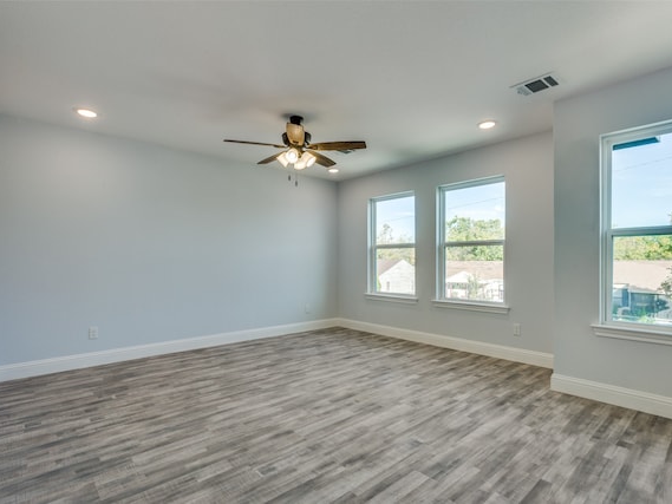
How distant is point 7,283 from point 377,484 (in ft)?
13.3

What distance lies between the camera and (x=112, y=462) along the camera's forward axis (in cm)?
221

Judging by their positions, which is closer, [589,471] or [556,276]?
[589,471]

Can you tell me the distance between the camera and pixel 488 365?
4.26m

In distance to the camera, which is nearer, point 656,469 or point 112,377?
point 656,469

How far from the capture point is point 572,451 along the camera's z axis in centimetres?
235

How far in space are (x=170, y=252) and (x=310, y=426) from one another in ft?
10.4

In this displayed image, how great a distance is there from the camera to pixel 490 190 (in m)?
4.78

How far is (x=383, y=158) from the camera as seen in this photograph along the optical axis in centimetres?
530

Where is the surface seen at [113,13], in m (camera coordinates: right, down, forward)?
(-1.32, -1.42, 2.18)

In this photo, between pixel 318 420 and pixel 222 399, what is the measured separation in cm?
94

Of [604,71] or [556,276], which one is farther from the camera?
[556,276]

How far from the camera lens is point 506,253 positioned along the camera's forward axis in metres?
4.57

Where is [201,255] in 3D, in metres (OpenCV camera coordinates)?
(-1.86, 0.05, 5.09)

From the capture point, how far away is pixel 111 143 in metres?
4.37

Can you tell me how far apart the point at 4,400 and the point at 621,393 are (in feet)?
17.0

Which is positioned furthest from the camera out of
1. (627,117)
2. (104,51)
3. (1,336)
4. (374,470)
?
(1,336)

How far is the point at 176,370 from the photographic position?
403 centimetres

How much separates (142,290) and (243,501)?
341 cm

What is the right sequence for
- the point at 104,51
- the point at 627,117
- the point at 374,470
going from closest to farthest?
the point at 374,470 < the point at 104,51 < the point at 627,117

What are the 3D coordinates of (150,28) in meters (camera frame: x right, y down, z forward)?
(-1.17, -1.41, 2.32)

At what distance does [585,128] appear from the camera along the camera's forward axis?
324cm

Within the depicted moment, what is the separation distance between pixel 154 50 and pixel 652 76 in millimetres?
3767
